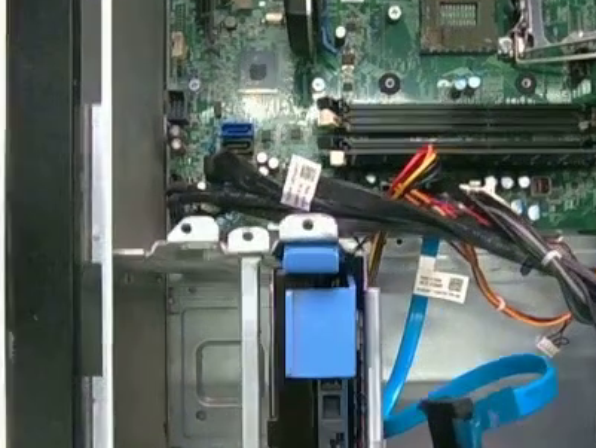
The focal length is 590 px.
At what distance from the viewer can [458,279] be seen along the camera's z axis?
27.3cm

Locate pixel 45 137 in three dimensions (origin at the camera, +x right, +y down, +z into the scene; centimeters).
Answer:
(-6.9, -2.3, 16.7)

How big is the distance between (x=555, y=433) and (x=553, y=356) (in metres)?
0.044

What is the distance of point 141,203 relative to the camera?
0.263 metres

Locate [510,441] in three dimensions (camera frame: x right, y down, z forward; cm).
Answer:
(12.1, 12.4, 32.0)

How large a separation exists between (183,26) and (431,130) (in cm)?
14.6

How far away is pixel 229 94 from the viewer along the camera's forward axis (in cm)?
33.1

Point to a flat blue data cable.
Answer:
(460,414)

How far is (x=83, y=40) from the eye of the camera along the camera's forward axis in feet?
0.571

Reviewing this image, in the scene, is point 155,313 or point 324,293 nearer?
point 324,293

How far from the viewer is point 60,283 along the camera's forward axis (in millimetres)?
162

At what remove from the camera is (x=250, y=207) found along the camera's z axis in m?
0.266

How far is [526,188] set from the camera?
0.316 meters

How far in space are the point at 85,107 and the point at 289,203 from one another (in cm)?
10.4

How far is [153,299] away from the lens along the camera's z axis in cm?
30.3

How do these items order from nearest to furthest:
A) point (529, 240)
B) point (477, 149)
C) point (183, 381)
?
point (529, 240), point (477, 149), point (183, 381)

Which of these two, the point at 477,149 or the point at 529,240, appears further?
the point at 477,149

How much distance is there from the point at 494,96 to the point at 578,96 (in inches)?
1.88
